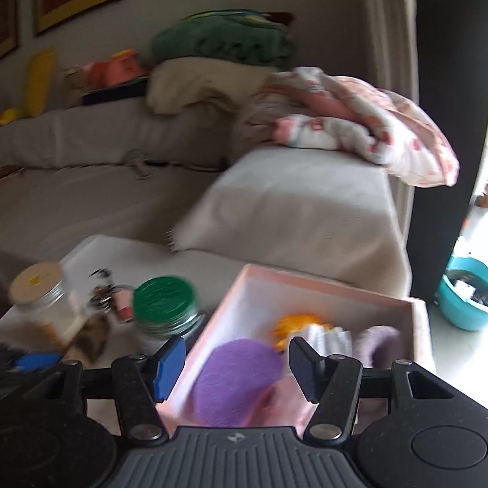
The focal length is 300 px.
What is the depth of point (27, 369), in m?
0.22
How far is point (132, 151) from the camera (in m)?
1.06
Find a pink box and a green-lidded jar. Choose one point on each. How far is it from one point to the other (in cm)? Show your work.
Pink box: at (262, 294), depth ≈ 34.6 cm
Green-lidded jar: at (164, 303), depth ≈ 27.6 cm
Difference across the image ≈ 9.6 cm
Depth difference = 34.6 − 27.6 = 7.0 cm
Distance = √(difference across the image² + depth difference²) = √(9.6² + 7.0²) = 11.9 cm
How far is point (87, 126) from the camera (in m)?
1.07
